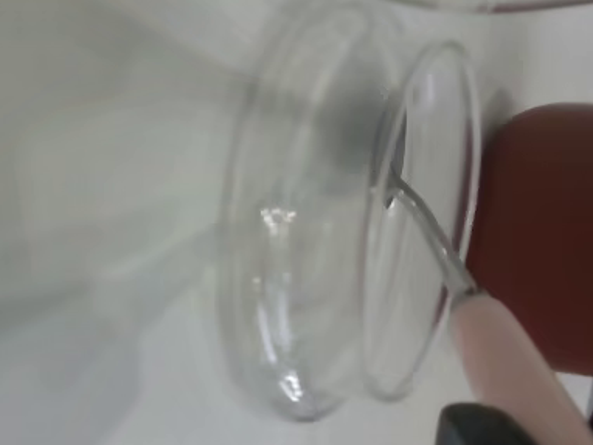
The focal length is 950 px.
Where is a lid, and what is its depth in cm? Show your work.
Position in the image: (331, 287)
Opposite edges: (291, 418), (394, 26)
Size in pixels = sqrt((394 - 291)^2 + (418 - 26)^2) = 405 px
Physical size ≈ 9.8 cm
Depth = focal length * physical size / size in pixels = 950 * 9.8 / 405 = 23.0 cm
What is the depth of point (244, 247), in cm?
18.4
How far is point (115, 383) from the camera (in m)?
0.153
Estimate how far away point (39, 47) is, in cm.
12.3
